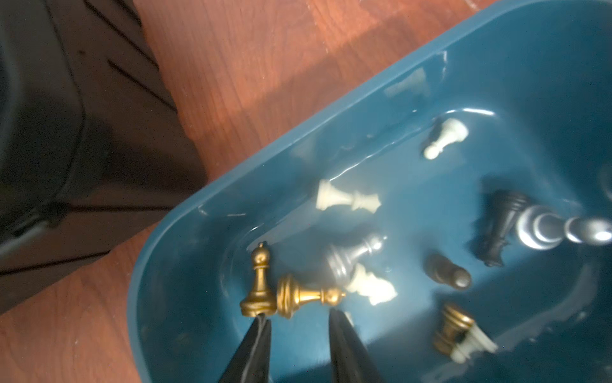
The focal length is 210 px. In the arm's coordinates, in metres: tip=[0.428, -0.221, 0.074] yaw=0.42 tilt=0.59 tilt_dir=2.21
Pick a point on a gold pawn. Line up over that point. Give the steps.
Gold pawn: at (308, 296)
Going straight down, the gripper lands at: (314, 279)
Error right in the picture ≈ -0.002 m
Error up in the picture ≈ -0.005 m
Picture right, in the arm's axes = (cos(yaw), sin(yaw)) = (cos(0.42), sin(0.42)) = (0.913, 0.408)
Picture up, in the arm's axes = (-sin(yaw), cos(yaw)) = (-0.408, 0.913)
Move = error right × picture right + error up × picture up = -0.002 × (0.913, 0.408) + (-0.005) × (-0.408, 0.913) = (0.000, -0.005) m
New position = tip + move = (0.428, -0.221) + (0.000, -0.005) = (0.428, -0.226) m
Distance to move = √(0.000² + (-0.005)²) = 0.005 m
Lined up to begin with (within 0.02 m)? 0.005 < 0.02, so yes
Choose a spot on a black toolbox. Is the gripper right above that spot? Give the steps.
Black toolbox: at (50, 133)
Going straight down, the gripper lands at: (314, 279)
Error right in the picture ≈ -0.065 m
Error up in the picture ≈ 0.063 m
Picture right, in the arm's axes = (cos(yaw), sin(yaw)) = (cos(0.42), sin(0.42)) = (0.913, 0.408)
Picture up, in the arm's axes = (-sin(yaw), cos(yaw)) = (-0.408, 0.913)
Move = error right × picture right + error up × picture up = -0.065 × (0.913, 0.408) + 0.063 × (-0.408, 0.913) = (-0.085, 0.031) m
New position = tip + move = (0.428, -0.221) + (-0.085, 0.031) = (0.343, -0.190) m
Distance to move = √((-0.085)² + 0.031²) = 0.090 m
Lined up (within 0.02 m)? 0.090 ≥ 0.02, so no
